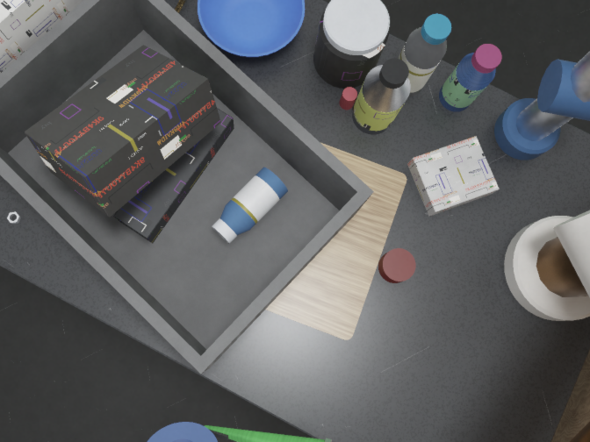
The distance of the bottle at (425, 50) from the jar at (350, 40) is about 8.4 cm.
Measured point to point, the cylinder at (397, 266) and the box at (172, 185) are 28.5 cm apart.
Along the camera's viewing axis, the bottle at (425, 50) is 68.8 cm out.
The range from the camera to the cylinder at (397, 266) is 73.2 cm.
